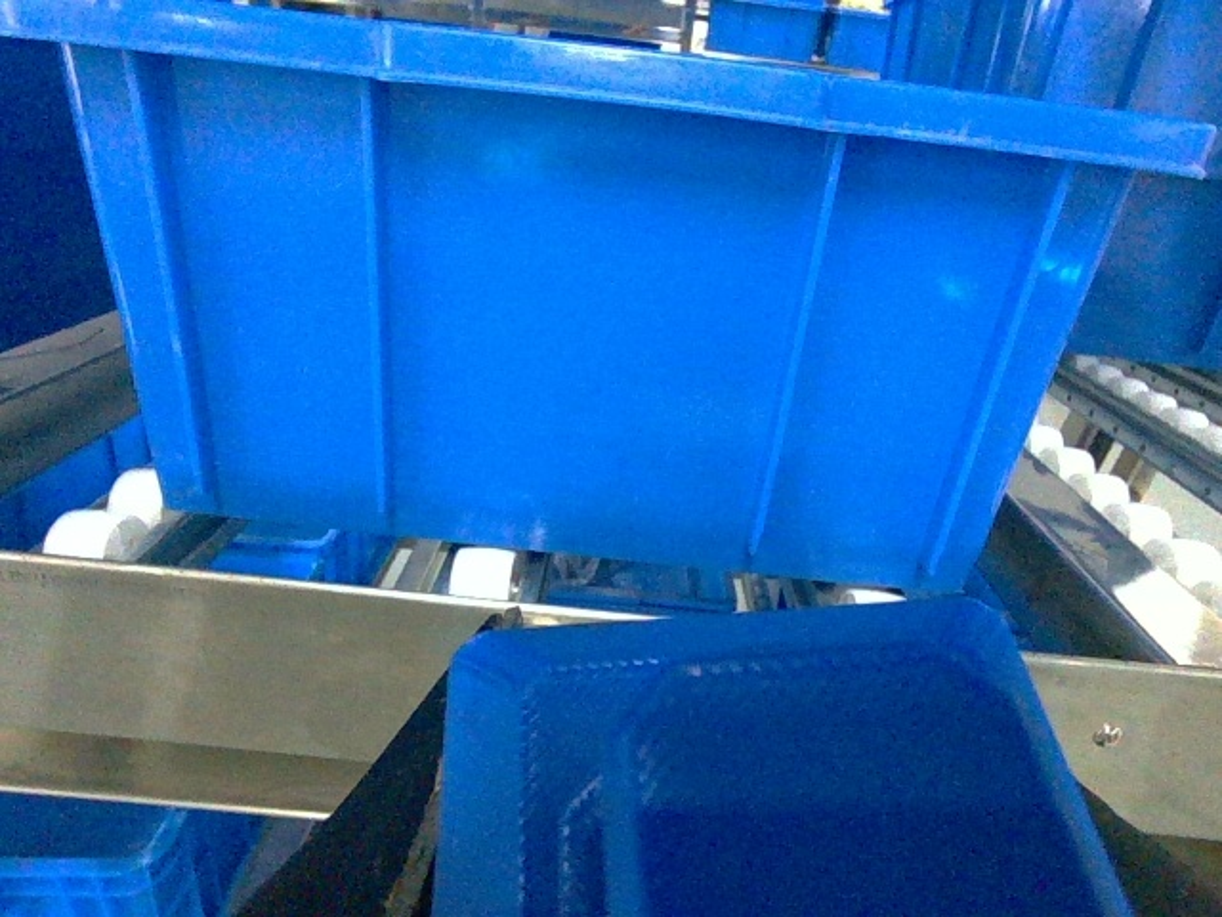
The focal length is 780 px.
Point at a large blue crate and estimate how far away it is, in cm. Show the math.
Location: (569, 304)
Opposite edges: (554, 550), (610, 49)
Size in the image = √((610 - 554)² + (550 - 49)²) = 504 px
Real size ≈ 16.7 cm
Depth = focal length · real size / size in the image = 780 · 16.7 / 504 = 25.8 cm
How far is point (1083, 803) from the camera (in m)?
0.060
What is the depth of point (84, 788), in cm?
25.7
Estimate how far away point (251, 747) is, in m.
0.247
